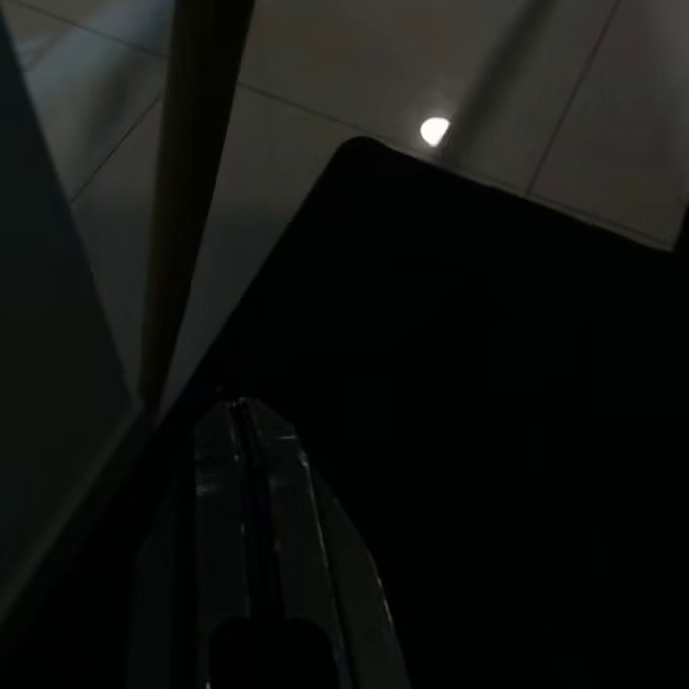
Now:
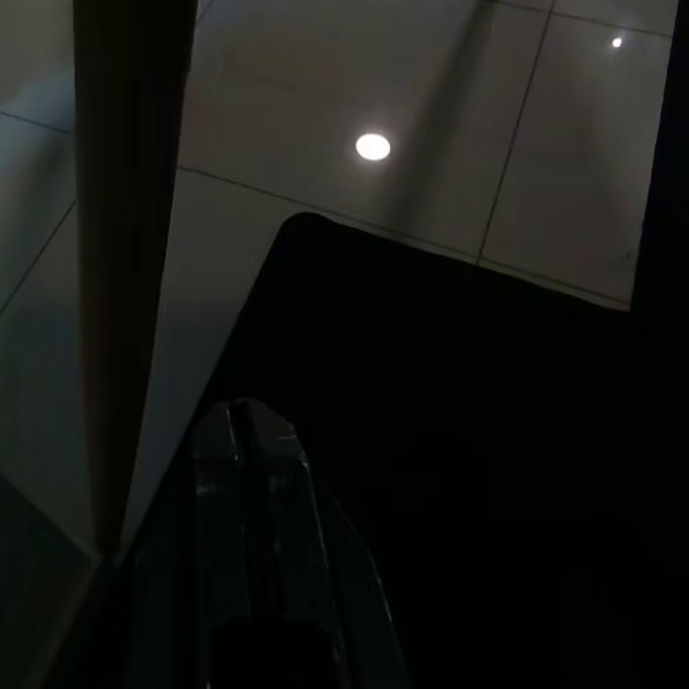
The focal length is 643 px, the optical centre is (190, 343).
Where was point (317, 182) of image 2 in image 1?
[378, 110]
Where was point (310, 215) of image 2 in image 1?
[366, 139]
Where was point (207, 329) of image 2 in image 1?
[259, 232]
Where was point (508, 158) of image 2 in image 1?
[570, 103]
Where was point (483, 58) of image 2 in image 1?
[558, 7]
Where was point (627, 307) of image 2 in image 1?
[671, 249]
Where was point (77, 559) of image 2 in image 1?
[123, 396]
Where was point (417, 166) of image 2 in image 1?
[478, 104]
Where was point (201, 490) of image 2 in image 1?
on the gripper
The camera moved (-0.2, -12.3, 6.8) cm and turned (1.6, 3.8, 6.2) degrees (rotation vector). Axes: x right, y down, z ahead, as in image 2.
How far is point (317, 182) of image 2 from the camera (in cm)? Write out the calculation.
Same point in image 1: (378, 110)
Lens distortion: small
Corrected for the turn = (378, 110) rotated by (-1.6, -3.8, -6.2) degrees = (307, 117)
Shift in y = 117 - 182 = -65 px
Pixels from centre = 117 - 343 = -226 px
Depth = (focal length * move down - pixels from centre * move ahead) / shift = (643 * (-12.3) - (-226) * 6.8) / (-65) = (-7908.9 - (-1536.8)) / (-65) = -6372.1 / (-65) = 98.0 cm
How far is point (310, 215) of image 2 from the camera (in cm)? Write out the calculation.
Same point in image 1: (366, 139)
Lens distortion: small
Corrected for the turn = (366, 139) rotated by (-1.6, -3.8, -6.2) degrees = (298, 146)
Shift in y = 146 - 215 = -69 px
Pixels from centre = 146 - 343 = -197 px
Depth = (focal length * move down - pixels from centre * move ahead) / shift = (643 * (-12.3) - (-197) * 6.8) / (-69) = (-7908.9 - (-1339.6)) / (-69) = -6569.3 / (-69) = 95.2 cm
